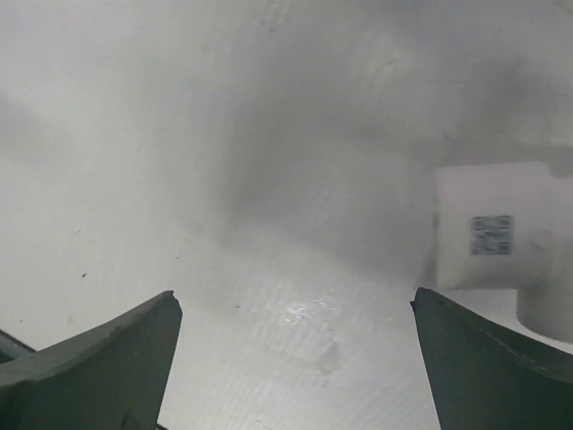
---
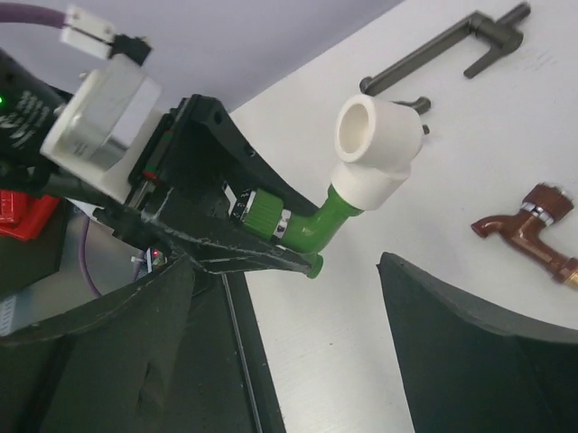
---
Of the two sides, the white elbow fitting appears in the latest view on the right.
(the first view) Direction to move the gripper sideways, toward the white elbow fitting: right.
